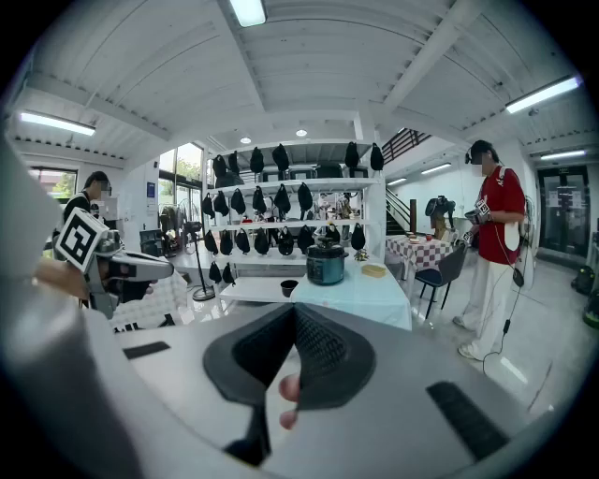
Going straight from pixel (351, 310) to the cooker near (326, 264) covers 0.29 m.
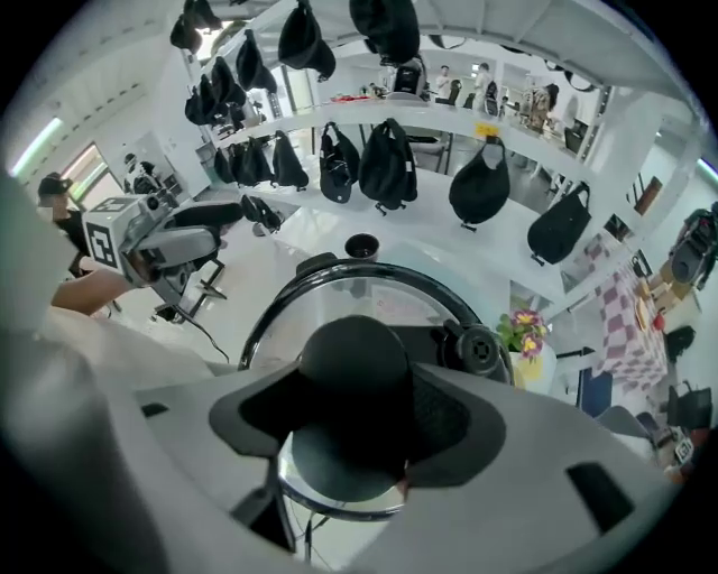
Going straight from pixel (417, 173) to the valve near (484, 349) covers 1.08 m.
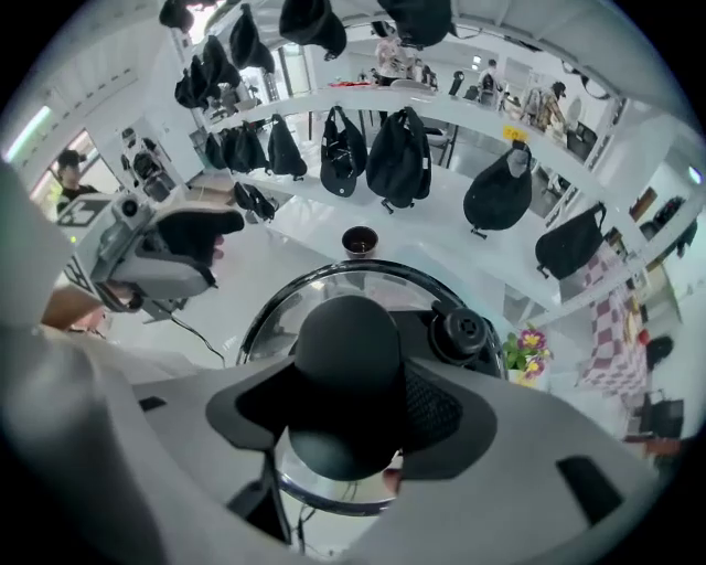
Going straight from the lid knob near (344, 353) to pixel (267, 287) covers 1.29 m.
